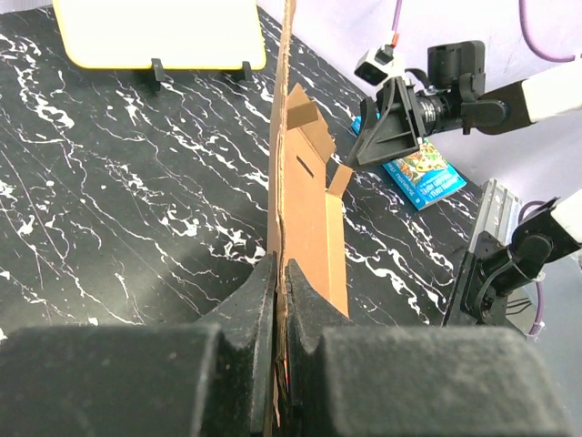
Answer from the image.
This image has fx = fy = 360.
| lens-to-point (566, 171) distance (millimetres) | 686 |
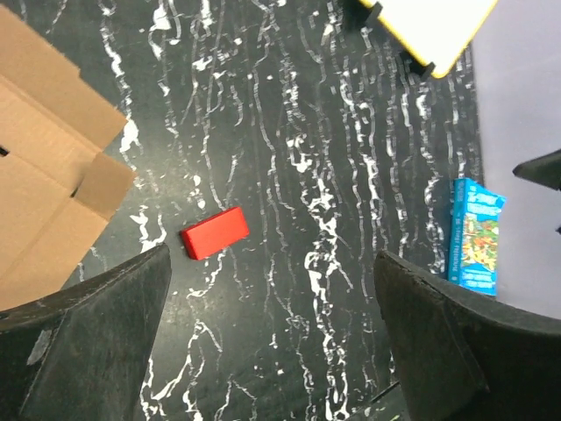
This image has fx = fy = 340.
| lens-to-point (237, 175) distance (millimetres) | 343 |
